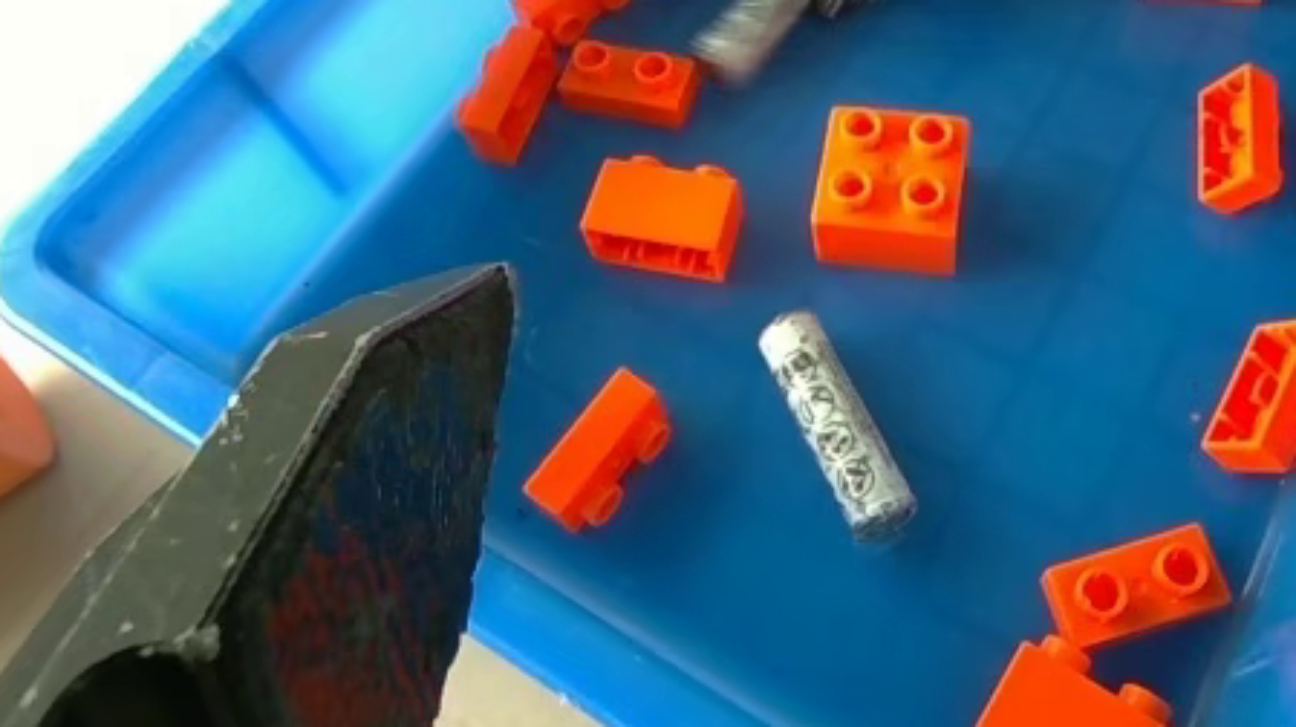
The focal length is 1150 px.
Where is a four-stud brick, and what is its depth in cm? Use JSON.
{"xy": [890, 188], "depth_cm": 23.5}
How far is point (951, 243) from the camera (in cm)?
23.1
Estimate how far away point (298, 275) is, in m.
0.249
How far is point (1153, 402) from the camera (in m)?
0.225
